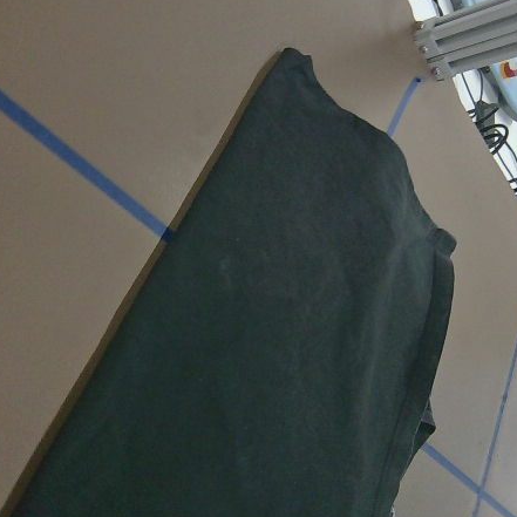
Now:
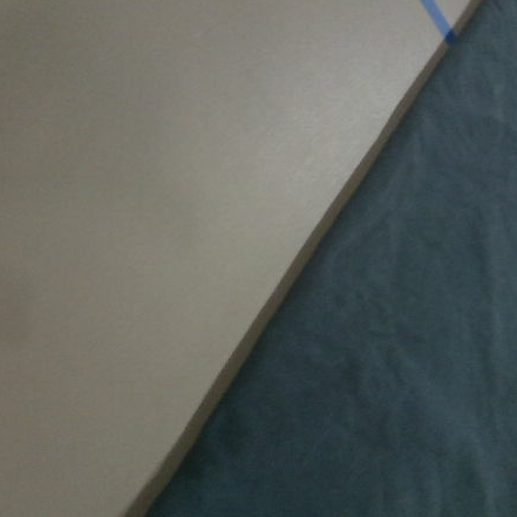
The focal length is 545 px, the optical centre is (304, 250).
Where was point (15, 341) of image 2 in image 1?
out of view
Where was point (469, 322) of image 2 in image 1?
[213, 476]
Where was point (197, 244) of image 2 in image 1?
out of view
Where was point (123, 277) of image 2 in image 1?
out of view
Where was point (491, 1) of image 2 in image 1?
[208, 192]
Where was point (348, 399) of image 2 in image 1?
out of view
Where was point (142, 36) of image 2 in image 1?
out of view
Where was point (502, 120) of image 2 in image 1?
[231, 288]
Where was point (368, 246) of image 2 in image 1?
[92, 452]
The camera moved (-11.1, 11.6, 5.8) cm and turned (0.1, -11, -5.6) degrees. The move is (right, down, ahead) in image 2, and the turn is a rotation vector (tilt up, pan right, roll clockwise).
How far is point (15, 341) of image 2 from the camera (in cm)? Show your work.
Same point in image 1: out of view, so can't triangulate
Depth by eye ≈ 20.3 cm
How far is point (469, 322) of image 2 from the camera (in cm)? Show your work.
Same point in image 1: (213, 476)
Lens distortion: small
Corrected for the turn = (213, 476) rotated by (-0.1, 11, 5.6) degrees = (297, 469)
Disparity in x = 297 − 469 = -172 px
Pixels from centre = 297 − 304 = -7 px
Depth = (focal length × move right − pixels from centre × move ahead) ÷ disparity = (545 × (-11.1) − (-7) × 5.8) ÷ (-172) = (-6049.5 − (-40.6)) ÷ (-172) = -6008.9 ÷ (-172) = 34.9 cm
